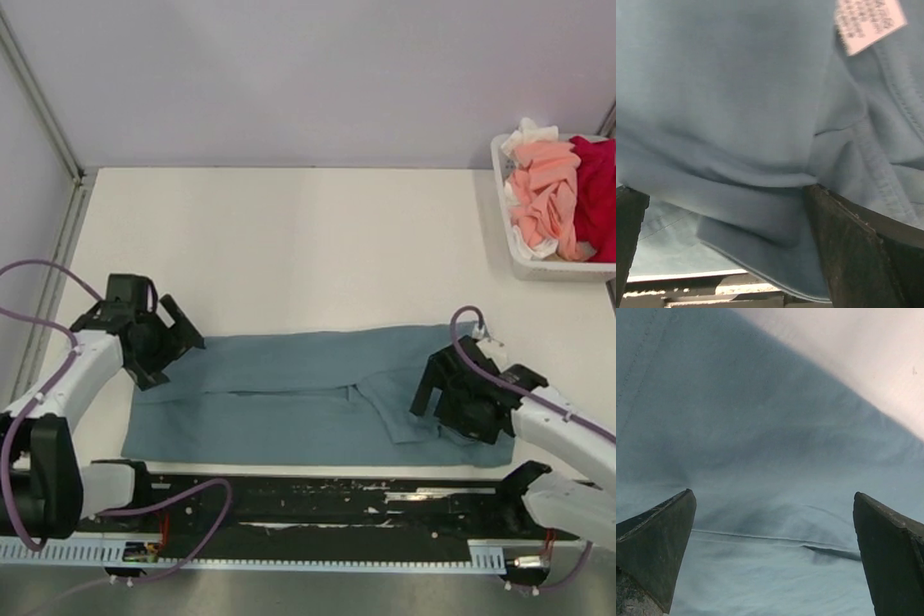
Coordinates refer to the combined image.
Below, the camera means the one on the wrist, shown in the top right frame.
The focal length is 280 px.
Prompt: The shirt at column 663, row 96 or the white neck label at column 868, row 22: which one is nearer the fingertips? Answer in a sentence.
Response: Considering the shirt at column 663, row 96 and the white neck label at column 868, row 22, the one nearest the gripper tips turns out to be the shirt.

